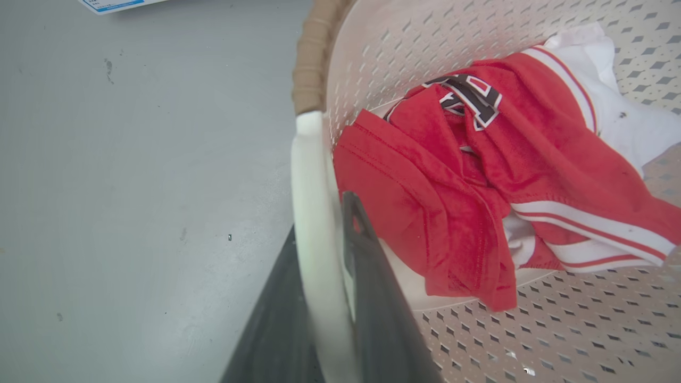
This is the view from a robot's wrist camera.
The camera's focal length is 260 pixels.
Query: Guess how far the spot at pixel (x=506, y=143) is from the lens.
A: 20 centimetres
B: 5 centimetres
C: 3 centimetres
D: 10 centimetres
Result: A: 20 centimetres
